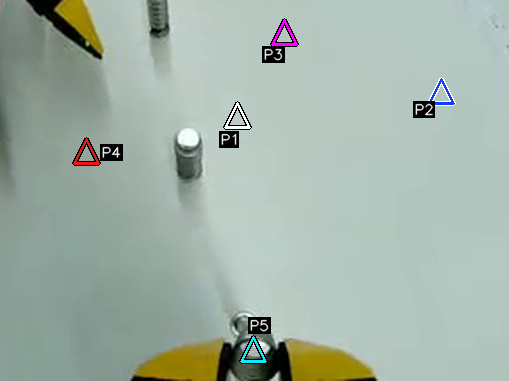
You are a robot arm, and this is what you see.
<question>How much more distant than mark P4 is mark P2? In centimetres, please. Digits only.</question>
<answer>6</answer>
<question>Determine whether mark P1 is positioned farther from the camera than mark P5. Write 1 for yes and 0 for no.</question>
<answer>1</answer>
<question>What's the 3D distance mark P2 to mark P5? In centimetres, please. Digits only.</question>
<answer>29</answer>
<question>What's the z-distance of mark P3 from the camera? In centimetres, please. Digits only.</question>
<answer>29</answer>
